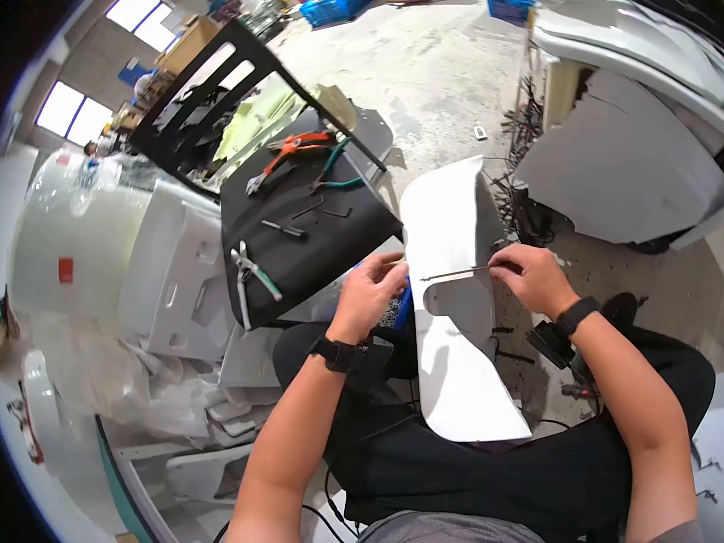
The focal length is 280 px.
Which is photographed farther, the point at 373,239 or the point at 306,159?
the point at 306,159

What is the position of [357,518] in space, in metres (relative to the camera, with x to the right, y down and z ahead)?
(-0.025, 0.384, 0.312)

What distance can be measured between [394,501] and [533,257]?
0.39 m

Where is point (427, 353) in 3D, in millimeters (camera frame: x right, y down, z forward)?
(98, 126, 407)

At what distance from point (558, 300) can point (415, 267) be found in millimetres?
236

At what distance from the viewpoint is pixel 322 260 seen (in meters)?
0.48

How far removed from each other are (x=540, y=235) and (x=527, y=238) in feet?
0.14

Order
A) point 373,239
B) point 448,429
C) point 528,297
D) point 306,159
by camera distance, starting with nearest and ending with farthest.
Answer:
point 528,297 < point 448,429 < point 373,239 < point 306,159

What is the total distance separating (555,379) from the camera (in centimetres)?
60.8

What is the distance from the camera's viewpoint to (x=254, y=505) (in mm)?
218

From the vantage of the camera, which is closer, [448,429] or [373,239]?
[448,429]

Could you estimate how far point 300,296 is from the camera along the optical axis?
50.2cm

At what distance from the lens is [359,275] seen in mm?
349

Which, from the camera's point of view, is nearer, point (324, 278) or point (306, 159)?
point (324, 278)

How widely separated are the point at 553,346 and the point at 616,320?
1.594 ft

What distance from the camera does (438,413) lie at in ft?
1.22

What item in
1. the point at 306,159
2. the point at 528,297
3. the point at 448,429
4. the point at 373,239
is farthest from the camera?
the point at 306,159

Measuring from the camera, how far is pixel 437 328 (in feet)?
1.36

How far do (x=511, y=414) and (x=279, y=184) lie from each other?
2.033 ft

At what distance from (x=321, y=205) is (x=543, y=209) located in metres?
0.65

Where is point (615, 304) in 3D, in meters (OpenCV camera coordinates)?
(0.680, 0.082, 0.520)

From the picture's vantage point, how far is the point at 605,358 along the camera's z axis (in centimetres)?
19.9

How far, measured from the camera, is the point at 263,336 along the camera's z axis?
699mm
